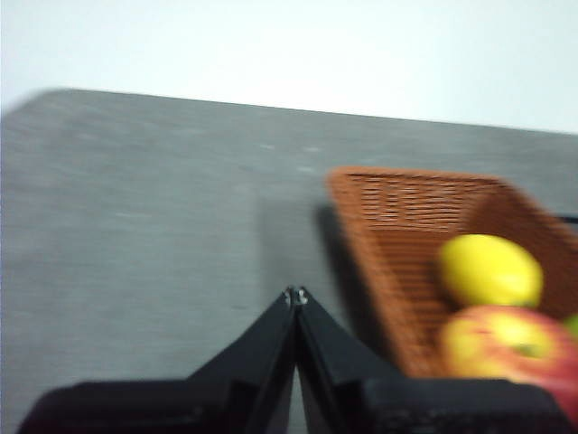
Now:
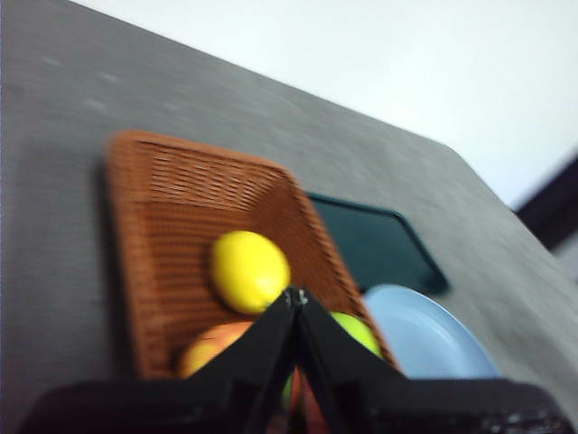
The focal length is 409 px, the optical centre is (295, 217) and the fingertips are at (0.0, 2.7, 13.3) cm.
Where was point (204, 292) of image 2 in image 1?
[439, 305]
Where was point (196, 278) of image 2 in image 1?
[428, 291]
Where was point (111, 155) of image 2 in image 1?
[328, 191]
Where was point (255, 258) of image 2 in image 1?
[493, 256]
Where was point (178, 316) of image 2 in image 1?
[423, 325]
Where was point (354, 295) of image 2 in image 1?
out of view
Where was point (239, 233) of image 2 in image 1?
[468, 236]
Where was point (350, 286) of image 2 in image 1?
out of view
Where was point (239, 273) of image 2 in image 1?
[478, 272]
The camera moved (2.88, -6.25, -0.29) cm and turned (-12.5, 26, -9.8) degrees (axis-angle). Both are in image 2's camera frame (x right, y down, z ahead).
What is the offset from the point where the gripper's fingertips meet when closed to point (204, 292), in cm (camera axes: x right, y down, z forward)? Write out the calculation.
Match in image 1: (439, 305)
Lens distortion: small
Without the rotation = (439, 305) rotated by (12.5, -26, 9.8) degrees = (238, 218)
Shift in y = 218 - 292 = -74 px
Pixels from centre = 218 - 217 = 1 px
Depth = (focal length · move down - pixels from centre · move ahead) / shift = (409 · (-6.25) - 1 · (-0.29)) / (-74) = (-2556.25 - (-0.29)) / (-74) = -2555.96 / (-74) = 34.5 cm
Right of the camera = (x - centre x) · depth / focal length = (204 - 295) · 34.5 / 409 = -7.7 cm
Down from the camera = (y - centre y) · depth / focal length = (292 - 217) · 34.5 / 409 = 6.3 cm
From the fingertips = (right, down, depth) - fingertips = (-7.7, 6.3, 34.5) - (0.0, 2.7, 13.3) = (-7.7, 3.6, 21.2) cm
Between the fingers? no
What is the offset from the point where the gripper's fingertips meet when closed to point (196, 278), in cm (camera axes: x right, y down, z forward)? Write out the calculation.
Match in image 1: (428, 291)
Lens distortion: small
Without the rotation = (428, 291) rotated by (12.5, -26, 9.8) degrees = (231, 204)
Shift in y = 204 - 278 = -74 px
Pixels from centre = 204 - 217 = -13 px
Depth = (focal length · move down - pixels from centre · move ahead) / shift = (409 · (-6.25) - (-13) · (-0.29)) / (-74) = (-2556.25 - 3.77) / (-74) = -2560.02 / (-74) = 34.6 cm
Right of the camera = (x - centre x) · depth / focal length = (196 - 295) · 34.6 / 409 = -8.4 cm
Down from the camera = (y - centre y) · depth / focal length = (278 - 217) · 34.6 / 409 = 5.2 cm
From the fingertips = (right, down, depth) - fingertips = (-8.4, 5.2, 34.6) - (0.0, 2.7, 13.3) = (-8.4, 2.5, 21.3) cm
Between the fingers? no
